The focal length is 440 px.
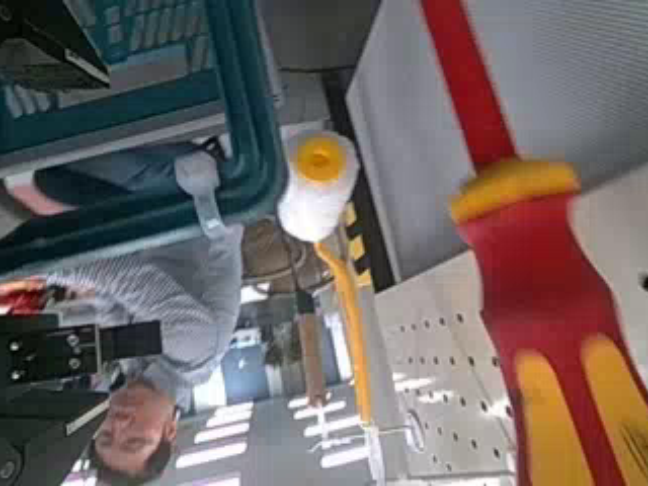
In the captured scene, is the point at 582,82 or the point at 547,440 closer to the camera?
the point at 547,440

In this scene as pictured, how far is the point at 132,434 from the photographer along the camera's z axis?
106.1cm

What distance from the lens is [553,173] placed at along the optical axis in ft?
0.270

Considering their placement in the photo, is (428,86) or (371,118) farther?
(371,118)

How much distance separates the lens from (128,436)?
3.472 ft

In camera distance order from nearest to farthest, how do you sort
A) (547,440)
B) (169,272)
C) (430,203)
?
(547,440) < (430,203) < (169,272)

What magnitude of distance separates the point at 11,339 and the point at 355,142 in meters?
0.411

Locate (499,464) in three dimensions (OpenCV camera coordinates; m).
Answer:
(0.112, 0.142, 0.279)

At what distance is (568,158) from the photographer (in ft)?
0.740

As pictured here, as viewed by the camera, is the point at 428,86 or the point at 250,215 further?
the point at 428,86

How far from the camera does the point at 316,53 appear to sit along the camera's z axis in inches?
18.80

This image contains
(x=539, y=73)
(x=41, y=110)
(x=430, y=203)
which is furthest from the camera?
(x=430, y=203)

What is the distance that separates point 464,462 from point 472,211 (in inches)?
11.91

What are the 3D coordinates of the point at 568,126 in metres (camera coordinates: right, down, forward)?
(0.123, -0.059, 0.222)

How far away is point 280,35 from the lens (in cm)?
43.8

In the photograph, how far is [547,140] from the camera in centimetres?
23.7

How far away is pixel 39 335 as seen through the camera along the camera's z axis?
221 mm

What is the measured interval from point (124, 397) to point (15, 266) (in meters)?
1.114

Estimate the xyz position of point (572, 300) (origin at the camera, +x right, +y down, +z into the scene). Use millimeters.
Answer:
(43, 10, 77)

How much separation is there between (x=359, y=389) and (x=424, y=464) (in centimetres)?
22.5

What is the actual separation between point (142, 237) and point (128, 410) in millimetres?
1138

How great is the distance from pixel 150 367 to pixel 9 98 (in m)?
0.945

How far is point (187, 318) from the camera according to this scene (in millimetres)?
1061
